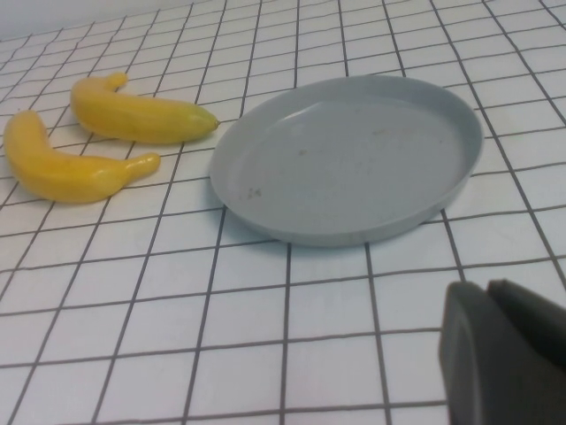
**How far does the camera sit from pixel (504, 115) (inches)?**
Around 15.6 in.

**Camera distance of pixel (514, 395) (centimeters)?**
Around 7.4 cm.

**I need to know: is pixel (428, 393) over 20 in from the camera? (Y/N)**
N.

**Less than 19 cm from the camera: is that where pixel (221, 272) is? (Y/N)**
N.

